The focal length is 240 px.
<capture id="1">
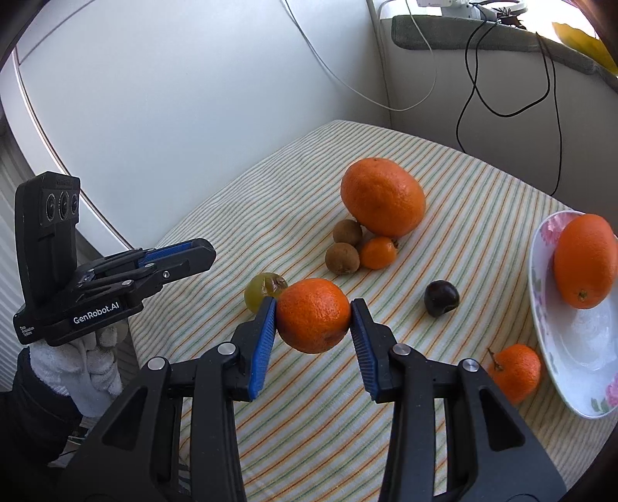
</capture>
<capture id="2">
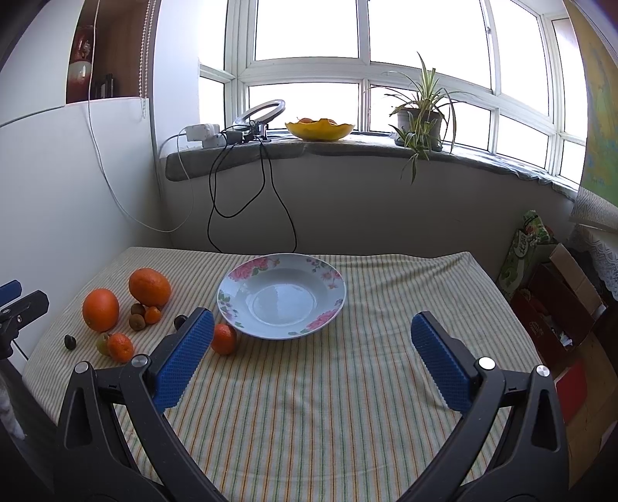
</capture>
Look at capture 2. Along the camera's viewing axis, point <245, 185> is 604 mm out.
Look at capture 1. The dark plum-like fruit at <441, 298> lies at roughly 135 mm from the camera.
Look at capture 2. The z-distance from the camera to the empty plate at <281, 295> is 348 mm.
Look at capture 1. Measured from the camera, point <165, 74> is 208 mm away.
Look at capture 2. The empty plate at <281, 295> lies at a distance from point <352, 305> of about 107 mm.
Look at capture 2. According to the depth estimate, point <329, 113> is 1191 mm from the camera.
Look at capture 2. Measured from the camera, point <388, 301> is 340 mm away.
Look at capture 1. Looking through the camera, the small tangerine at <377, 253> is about 175 mm away.
